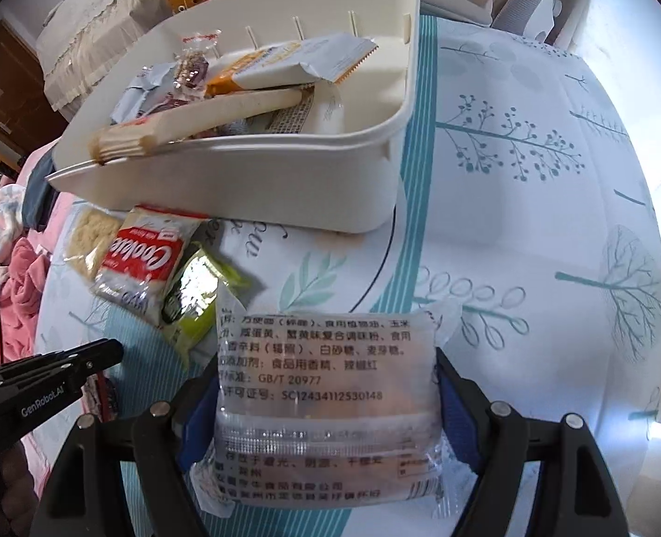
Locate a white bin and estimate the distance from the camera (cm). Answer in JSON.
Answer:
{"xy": [259, 182], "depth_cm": 11.1}

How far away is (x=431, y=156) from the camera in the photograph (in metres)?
0.168

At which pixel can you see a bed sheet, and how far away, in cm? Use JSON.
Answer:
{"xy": [537, 232], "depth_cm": 14.0}

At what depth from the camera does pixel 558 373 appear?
11.4cm

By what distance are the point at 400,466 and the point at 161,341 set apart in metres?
0.169

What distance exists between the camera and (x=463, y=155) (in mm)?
164

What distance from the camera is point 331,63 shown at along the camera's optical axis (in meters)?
0.117

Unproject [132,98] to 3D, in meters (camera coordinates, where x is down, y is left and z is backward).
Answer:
(-0.152, 0.175, -0.173)

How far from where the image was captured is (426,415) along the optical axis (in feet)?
0.267

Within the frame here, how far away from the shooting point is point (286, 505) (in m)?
0.068

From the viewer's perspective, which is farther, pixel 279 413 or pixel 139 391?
pixel 139 391

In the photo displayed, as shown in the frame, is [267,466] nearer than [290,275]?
Yes

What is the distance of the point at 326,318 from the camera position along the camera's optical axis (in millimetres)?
94

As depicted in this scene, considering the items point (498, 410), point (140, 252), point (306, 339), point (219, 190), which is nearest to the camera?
point (498, 410)

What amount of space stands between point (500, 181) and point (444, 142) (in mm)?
46

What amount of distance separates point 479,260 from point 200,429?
0.500 feet

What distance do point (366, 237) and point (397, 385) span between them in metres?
0.094

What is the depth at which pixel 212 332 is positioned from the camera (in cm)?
15.8

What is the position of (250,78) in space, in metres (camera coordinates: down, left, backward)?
(-0.117, 0.049, -0.142)
